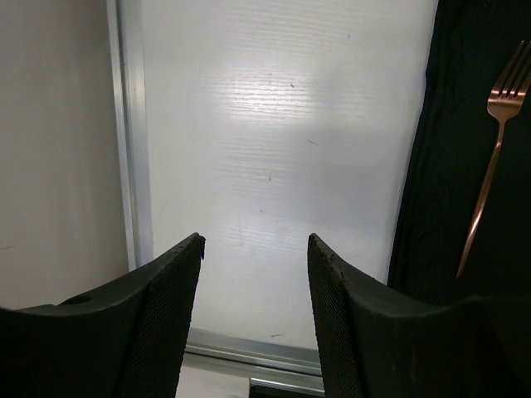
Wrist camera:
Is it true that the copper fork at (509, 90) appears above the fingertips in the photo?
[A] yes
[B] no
[A]
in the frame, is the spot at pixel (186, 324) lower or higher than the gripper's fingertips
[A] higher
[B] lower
[B]
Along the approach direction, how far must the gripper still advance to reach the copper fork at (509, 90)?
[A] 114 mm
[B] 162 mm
[B]
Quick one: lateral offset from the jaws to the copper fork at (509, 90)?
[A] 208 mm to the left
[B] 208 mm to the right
[B]
